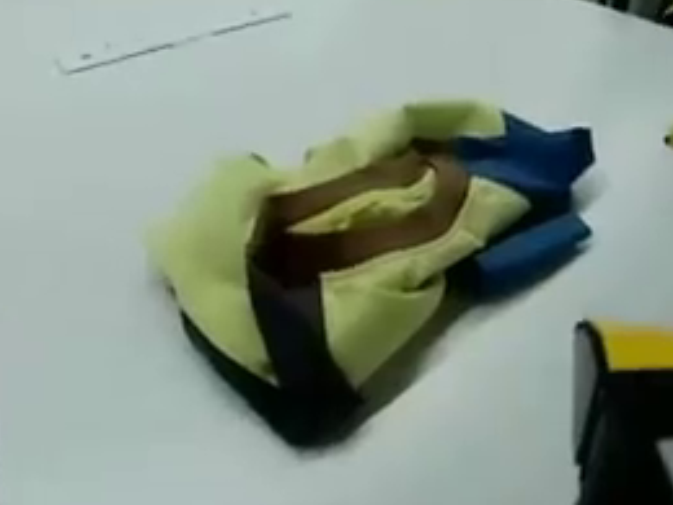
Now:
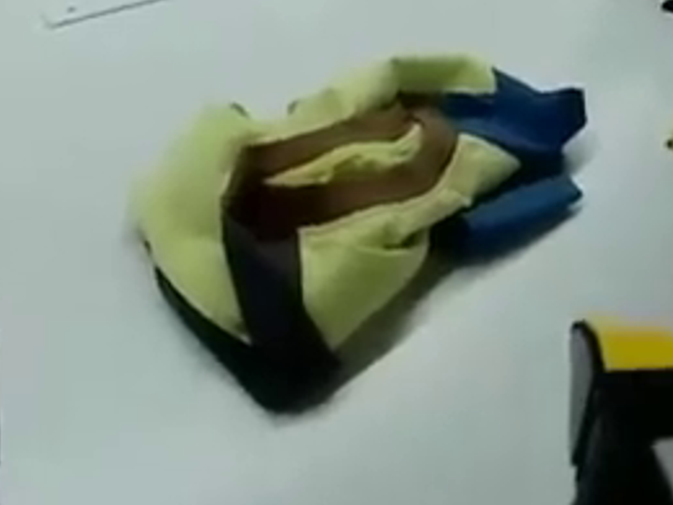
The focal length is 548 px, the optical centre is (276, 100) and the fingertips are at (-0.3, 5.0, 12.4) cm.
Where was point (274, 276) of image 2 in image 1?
[299, 321]
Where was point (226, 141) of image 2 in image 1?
[247, 190]
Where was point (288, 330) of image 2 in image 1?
[313, 371]
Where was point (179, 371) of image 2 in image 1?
[206, 413]
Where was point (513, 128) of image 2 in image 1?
[525, 169]
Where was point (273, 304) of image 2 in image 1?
[298, 347]
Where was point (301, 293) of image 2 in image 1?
[325, 337]
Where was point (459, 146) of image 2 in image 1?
[471, 189]
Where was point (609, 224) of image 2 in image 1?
[619, 258]
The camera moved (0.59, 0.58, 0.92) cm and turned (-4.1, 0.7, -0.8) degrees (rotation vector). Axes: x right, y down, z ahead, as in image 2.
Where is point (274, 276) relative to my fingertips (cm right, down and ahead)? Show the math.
In image 1: (299, 321)
Lens distortion: small
Without the rotation = (299, 321) rotated by (4.1, -0.7, 0.8) degrees = (289, 277)
Disparity in x = 289 − 274 = 15 px
Pixels from centre = 289 − 276 = 13 px
Depth = (focal length × move right − pixels from centre × move ahead) ÷ disparity = (548 × 0.59 − 13 × 0.92) ÷ 15 = (323.32 − 11.96) ÷ 15 = 311.36 ÷ 15 = 20.8 cm
Right of the camera ≈ -0.1 cm
Down from the camera ≈ 6.9 cm
Offset = (right, down, depth) − fingertips = (-0.1, 6.9, 20.8) − (-0.3, 5.0, 12.4) = (0.2, 1.9, 8.4) cm
Is that point where the fingertips would close? no
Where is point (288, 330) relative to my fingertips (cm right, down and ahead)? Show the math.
In image 1: (313, 371)
Lens distortion: too large to triangulate
Depth by eye ≈ 20.2 cm
Right of the camera ≈ 0.5 cm
Down from the camera ≈ 9.0 cm
Offset = (right, down, depth) − fingertips = (0.5, 9.0, 20.2) − (-0.3, 5.0, 12.4) = (0.8, 4.0, 7.8) cm
Is that point where the fingertips would close? no
